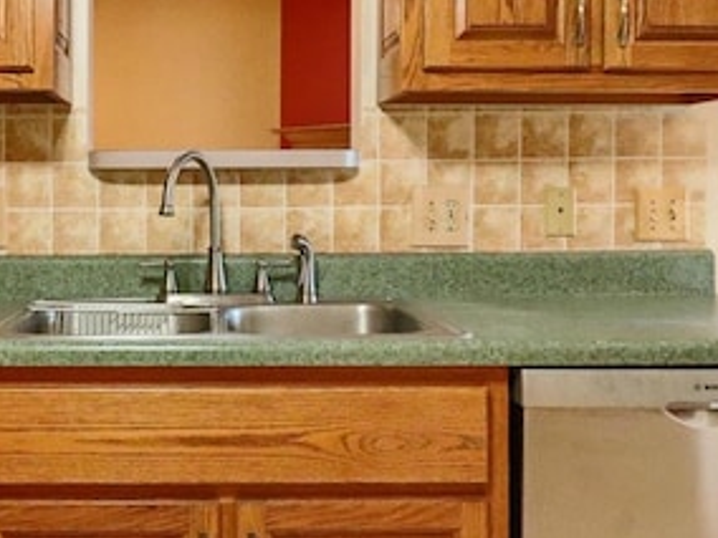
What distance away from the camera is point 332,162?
266 cm

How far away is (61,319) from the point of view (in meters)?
2.46

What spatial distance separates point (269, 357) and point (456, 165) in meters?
0.91

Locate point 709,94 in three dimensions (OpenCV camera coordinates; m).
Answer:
(0.62, -0.31, 2.65)

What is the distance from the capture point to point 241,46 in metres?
4.76

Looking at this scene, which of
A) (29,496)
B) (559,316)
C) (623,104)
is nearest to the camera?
(29,496)

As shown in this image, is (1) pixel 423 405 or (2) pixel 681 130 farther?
(2) pixel 681 130

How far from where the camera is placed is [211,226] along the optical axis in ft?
8.37

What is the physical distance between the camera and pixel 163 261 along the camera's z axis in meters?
2.60

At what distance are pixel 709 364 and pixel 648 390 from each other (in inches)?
3.5

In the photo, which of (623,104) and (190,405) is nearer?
(190,405)

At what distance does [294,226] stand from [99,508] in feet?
2.94

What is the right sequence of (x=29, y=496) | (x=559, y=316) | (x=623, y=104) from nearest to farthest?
(x=29, y=496) < (x=559, y=316) < (x=623, y=104)

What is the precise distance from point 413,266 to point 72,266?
63 centimetres

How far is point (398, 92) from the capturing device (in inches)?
96.6

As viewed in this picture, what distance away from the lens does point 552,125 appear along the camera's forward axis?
2.73m

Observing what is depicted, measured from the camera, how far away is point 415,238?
106 inches

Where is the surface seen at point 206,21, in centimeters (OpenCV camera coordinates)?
(-51, -83, 480)

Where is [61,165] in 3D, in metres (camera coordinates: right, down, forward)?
(-0.55, -0.19, 2.62)

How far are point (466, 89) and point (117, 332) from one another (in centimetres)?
73

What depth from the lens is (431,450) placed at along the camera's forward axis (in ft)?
6.43

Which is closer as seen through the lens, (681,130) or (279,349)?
(279,349)

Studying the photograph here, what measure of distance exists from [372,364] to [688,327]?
0.52 metres
